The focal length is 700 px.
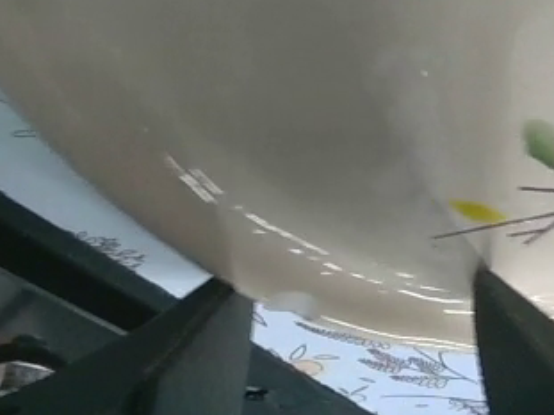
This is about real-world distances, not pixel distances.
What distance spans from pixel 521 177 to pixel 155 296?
0.289ft

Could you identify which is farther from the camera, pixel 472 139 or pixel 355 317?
pixel 355 317

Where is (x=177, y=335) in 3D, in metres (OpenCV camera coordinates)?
(-0.014, 0.019, 0.106)

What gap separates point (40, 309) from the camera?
0.164 metres

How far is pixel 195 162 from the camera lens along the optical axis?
0.410ft

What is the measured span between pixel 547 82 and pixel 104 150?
2.94 inches

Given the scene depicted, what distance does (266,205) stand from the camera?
0.135 metres

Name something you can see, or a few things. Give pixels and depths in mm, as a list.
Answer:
- cream plate [398, 32]: 99 mm

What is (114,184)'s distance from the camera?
132 millimetres

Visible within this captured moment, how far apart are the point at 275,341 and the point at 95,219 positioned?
65 millimetres

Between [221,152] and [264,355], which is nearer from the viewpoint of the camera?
[221,152]

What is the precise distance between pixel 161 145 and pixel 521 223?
7.1 cm

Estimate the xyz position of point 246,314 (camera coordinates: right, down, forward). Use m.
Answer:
(-0.006, 0.023, 0.150)

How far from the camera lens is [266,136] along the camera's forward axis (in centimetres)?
11.9

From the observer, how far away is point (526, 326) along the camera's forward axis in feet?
0.341

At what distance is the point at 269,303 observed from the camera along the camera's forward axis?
6.51 inches

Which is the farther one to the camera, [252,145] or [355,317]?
[355,317]

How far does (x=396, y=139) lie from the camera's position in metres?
0.117
